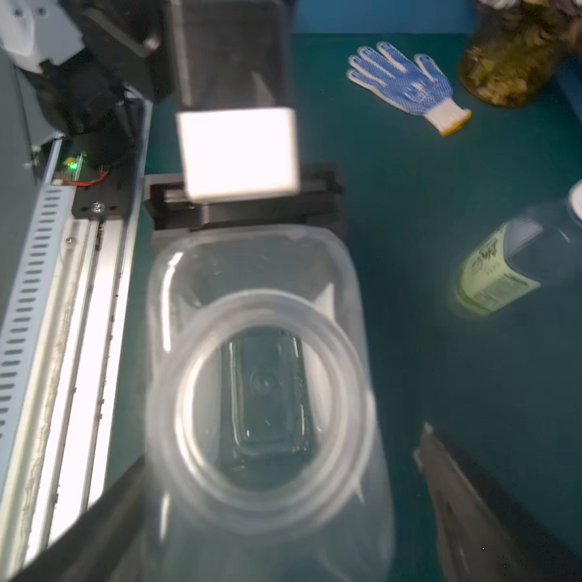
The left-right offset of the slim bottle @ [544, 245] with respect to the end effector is 20.4cm right.
